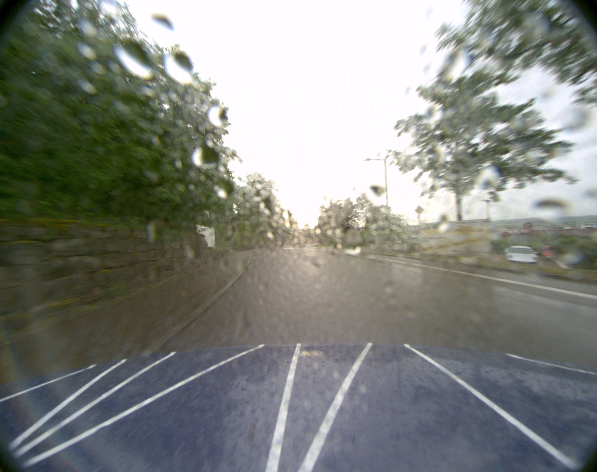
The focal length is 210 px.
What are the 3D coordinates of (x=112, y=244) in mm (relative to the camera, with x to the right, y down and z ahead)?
(-5374, 167, 6036)

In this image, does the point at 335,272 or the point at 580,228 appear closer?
the point at 335,272

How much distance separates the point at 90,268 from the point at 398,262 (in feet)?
40.5

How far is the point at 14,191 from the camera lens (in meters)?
4.51

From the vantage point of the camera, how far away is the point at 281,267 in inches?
488

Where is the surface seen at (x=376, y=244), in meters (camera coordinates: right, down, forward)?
(9.88, 0.83, 26.84)

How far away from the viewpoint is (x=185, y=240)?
11.0m

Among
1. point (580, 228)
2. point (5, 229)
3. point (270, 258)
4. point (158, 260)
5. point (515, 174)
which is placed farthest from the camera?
point (580, 228)

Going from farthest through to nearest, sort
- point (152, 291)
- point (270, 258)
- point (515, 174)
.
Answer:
1. point (270, 258)
2. point (515, 174)
3. point (152, 291)

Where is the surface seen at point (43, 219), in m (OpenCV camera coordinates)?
(-6.35, -0.46, 5.20)

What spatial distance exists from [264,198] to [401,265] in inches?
2624

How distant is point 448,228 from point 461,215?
1.02 meters

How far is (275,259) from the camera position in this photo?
16.7m

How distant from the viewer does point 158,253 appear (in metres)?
8.51

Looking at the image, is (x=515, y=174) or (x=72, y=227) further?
(x=515, y=174)

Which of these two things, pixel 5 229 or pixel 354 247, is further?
pixel 354 247

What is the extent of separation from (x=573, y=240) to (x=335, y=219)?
53161 millimetres

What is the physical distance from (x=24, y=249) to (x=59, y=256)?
0.53 meters

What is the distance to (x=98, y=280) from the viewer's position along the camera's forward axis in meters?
5.39

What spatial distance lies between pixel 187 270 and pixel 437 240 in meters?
13.0

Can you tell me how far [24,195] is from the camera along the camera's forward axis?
4.83m

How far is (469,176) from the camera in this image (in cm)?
1134

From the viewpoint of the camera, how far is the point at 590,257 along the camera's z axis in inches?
566
